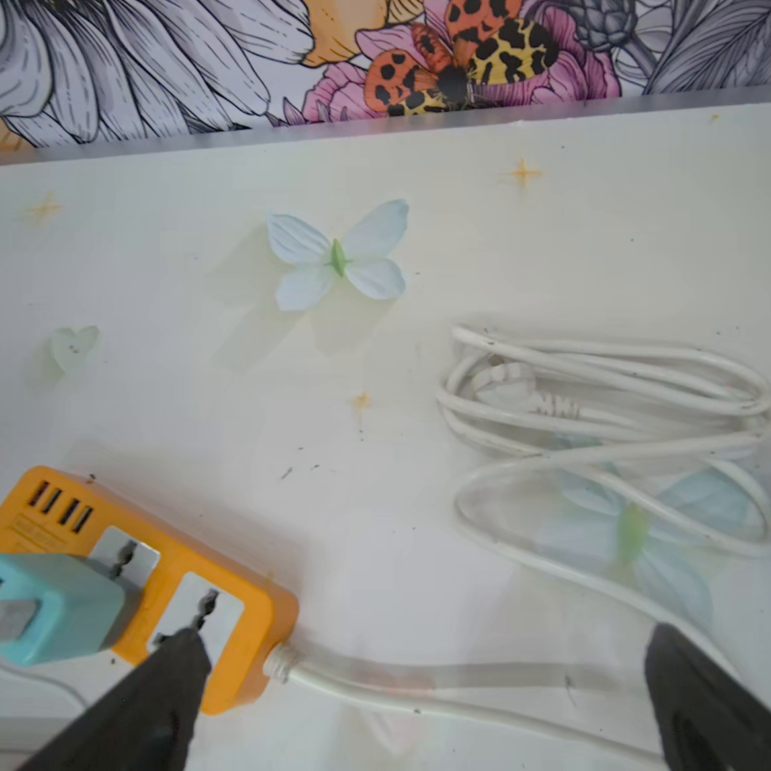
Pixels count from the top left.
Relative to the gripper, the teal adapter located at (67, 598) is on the left.
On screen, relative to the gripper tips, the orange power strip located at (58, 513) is higher.
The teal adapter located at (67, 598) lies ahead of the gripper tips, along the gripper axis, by 56 mm.
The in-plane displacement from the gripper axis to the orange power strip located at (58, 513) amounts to 190 mm to the left and 67 mm down.
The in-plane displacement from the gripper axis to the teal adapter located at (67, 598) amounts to 139 mm to the left and 55 mm down.
